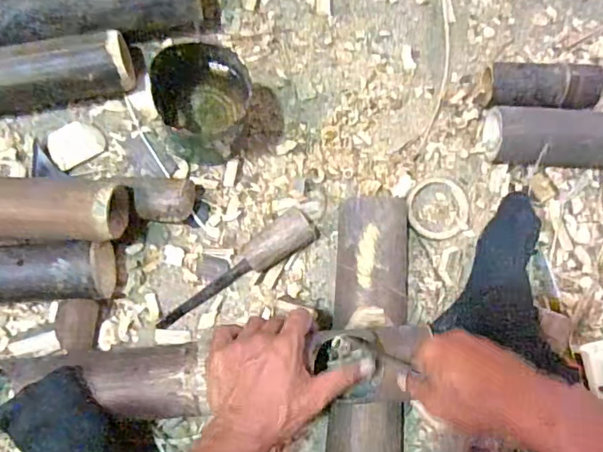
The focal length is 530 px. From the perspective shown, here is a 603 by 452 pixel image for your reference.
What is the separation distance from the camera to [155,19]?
2.031ft

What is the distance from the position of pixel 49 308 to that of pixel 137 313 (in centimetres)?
9.6

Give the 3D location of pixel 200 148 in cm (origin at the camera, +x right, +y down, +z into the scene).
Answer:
(-11.8, -9.0, 62.7)

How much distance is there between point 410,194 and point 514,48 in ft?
0.79

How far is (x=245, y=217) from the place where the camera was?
0.63m

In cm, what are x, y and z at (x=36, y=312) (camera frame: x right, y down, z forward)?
(-29.9, 9.8, 60.8)

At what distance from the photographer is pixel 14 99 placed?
61.8 cm

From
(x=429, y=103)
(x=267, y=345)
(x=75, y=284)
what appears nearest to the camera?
(x=267, y=345)

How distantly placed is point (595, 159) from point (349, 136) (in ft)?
0.97

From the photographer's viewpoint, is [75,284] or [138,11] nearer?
[75,284]

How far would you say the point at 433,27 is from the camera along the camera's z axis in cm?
68.2

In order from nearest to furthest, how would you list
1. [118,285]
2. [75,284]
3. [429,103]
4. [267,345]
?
[267,345]
[75,284]
[118,285]
[429,103]

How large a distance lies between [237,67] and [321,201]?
0.18 m

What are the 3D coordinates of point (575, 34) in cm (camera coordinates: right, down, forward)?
(35.0, -24.4, 68.1)

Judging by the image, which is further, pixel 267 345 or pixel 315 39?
pixel 315 39

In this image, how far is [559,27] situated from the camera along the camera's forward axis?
68.2cm

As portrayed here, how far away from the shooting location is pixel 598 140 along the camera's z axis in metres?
0.63

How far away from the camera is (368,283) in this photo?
569 mm

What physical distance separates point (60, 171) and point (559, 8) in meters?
0.65

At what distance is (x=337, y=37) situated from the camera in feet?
2.19

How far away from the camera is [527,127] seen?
0.62 metres

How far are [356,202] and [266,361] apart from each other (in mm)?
212

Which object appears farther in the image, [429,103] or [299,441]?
[429,103]
